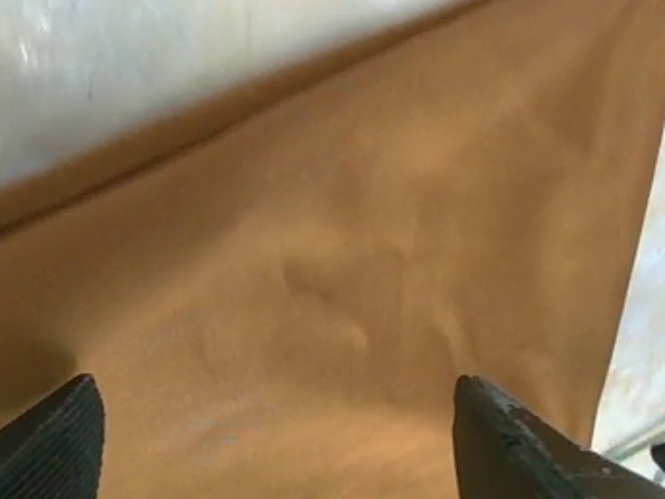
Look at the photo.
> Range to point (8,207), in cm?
Looks like 15.0 centimetres.
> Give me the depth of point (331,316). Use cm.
Somewhere near 21.9 centimetres.
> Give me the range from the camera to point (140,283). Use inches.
About 6.7 inches.
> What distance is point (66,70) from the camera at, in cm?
Estimated at 14.6 centimetres.
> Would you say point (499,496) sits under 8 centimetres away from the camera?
Nope.
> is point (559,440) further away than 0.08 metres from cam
Yep.
